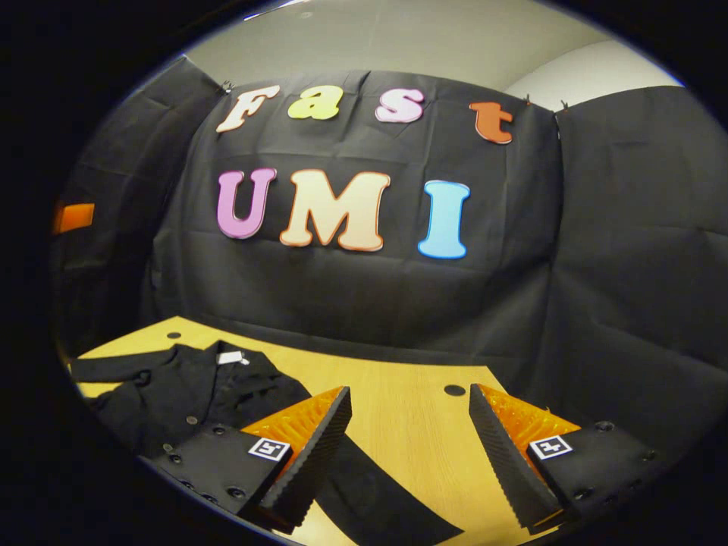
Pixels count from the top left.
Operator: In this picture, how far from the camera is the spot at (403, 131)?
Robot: 831 mm
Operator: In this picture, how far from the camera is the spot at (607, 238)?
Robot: 539 mm
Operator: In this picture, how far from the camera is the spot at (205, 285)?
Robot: 932 mm
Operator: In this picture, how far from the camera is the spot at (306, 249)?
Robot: 873 mm
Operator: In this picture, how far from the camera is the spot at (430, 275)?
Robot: 833 mm
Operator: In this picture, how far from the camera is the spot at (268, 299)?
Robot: 904 mm
